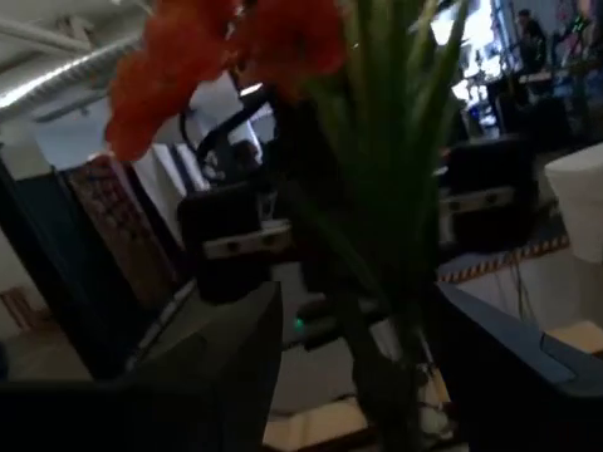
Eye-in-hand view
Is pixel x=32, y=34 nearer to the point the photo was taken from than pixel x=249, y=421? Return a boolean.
False

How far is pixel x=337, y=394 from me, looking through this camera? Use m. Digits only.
0.83

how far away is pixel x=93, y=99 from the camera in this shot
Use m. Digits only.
4.62

